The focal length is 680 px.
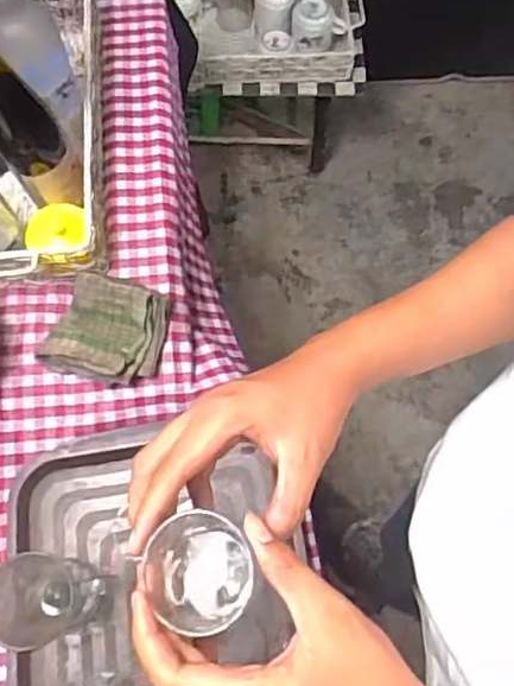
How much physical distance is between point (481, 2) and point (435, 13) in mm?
122

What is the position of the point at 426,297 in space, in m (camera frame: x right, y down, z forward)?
(0.112, -0.031, 0.449)

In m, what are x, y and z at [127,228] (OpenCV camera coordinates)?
(-0.162, -0.144, 0.839)

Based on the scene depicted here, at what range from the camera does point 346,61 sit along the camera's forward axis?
1.34m

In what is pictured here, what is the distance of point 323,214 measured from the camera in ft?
5.72

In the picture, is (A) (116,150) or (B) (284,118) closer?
(A) (116,150)

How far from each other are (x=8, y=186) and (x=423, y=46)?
1.39m

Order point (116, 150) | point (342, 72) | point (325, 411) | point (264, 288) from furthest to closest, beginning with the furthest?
point (264, 288), point (342, 72), point (116, 150), point (325, 411)

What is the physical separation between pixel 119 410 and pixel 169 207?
0.859ft

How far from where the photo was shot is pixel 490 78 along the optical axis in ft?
6.25

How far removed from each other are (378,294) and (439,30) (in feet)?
2.55

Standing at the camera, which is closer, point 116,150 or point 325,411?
point 325,411

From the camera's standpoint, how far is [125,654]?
2.480ft

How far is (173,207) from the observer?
0.86 m

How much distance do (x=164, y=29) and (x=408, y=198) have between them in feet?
3.14

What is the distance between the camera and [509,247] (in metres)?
0.46

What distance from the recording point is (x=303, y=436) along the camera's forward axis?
387 mm

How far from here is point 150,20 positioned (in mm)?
966

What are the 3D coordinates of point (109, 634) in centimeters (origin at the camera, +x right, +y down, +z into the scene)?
(-15.4, 30.1, 76.2)

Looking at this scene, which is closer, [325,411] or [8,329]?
[325,411]

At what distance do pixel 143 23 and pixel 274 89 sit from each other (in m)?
0.46

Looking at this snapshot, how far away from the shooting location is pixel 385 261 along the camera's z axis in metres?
1.69

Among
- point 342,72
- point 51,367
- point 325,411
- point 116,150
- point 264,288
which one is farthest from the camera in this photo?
point 264,288
